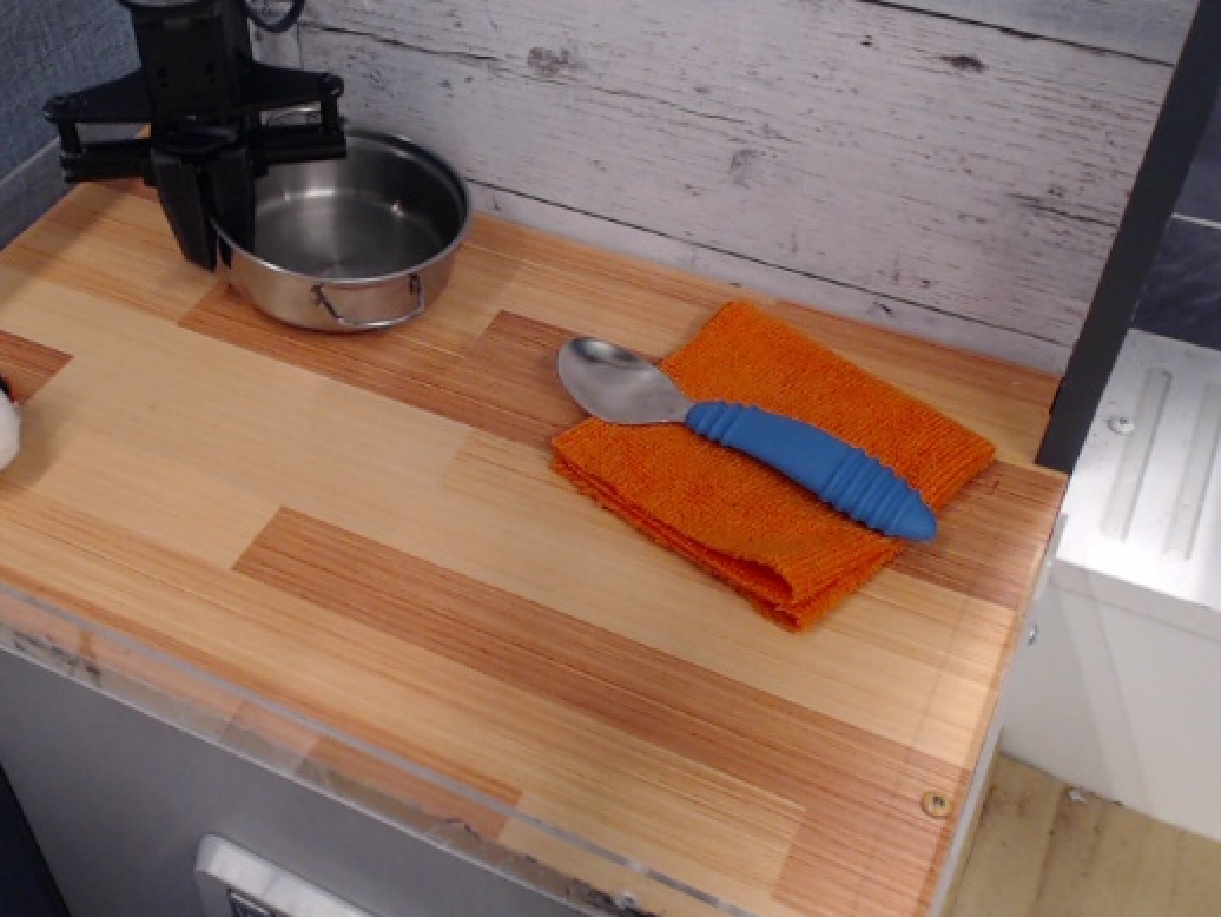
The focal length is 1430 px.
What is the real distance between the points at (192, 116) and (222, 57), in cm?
2.4
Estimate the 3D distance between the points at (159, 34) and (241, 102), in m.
0.038
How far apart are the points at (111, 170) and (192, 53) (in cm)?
6.0
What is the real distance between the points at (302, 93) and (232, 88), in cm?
2.4
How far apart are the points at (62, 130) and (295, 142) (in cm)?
8.1
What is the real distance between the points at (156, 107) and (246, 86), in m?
0.033
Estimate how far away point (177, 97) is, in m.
0.486
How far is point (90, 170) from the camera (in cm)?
50.9
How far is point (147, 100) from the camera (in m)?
0.487
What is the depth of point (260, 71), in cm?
50.8
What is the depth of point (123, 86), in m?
0.502
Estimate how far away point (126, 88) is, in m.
0.501
